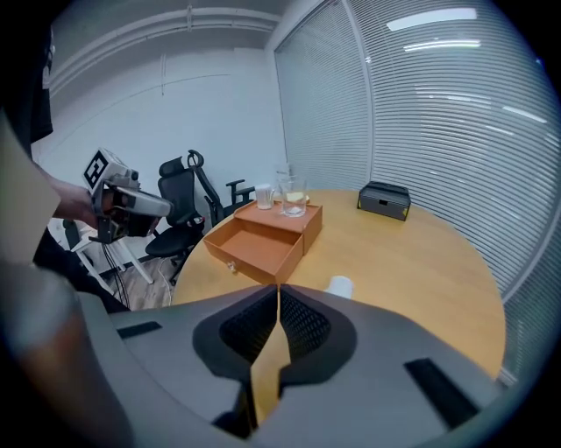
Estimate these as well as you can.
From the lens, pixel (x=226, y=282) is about 26 cm away.
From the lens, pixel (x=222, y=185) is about 155 cm away.
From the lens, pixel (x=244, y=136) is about 141 cm away.
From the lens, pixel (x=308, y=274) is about 27 cm away.
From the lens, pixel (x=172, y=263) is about 131 cm away.
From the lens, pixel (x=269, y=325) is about 9 cm away.
